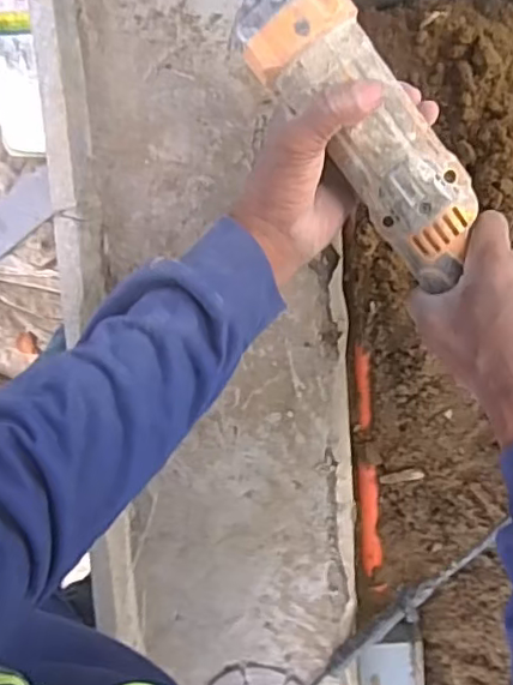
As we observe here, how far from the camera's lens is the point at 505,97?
0.528 m

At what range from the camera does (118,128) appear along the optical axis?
53.3 centimetres

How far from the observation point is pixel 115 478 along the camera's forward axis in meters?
0.385

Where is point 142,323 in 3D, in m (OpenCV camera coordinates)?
(-0.065, -0.012, 0.403)

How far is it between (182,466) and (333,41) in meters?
0.339

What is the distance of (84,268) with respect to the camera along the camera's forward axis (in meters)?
0.521

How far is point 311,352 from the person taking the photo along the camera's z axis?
0.531m

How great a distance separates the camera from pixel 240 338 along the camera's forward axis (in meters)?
0.422

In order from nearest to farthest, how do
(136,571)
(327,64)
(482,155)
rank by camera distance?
1. (327,64)
2. (482,155)
3. (136,571)

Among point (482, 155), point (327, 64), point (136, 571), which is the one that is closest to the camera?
point (327, 64)

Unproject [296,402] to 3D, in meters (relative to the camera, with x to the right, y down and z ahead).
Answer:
(0.033, 0.046, 0.539)

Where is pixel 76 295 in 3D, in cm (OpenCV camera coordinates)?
(-13.0, -3.5, 51.6)

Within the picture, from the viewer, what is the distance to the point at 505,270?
1.342 feet

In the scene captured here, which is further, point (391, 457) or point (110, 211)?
point (391, 457)

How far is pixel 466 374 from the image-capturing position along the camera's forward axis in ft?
1.375

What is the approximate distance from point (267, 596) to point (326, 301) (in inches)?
9.60

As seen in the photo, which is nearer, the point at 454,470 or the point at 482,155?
the point at 482,155

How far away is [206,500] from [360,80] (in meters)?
0.340

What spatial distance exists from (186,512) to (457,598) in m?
0.262

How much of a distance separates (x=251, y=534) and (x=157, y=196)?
0.277 meters

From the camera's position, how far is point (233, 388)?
0.548m

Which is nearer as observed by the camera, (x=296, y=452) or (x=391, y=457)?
(x=296, y=452)

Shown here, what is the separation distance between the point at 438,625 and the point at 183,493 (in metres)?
0.271
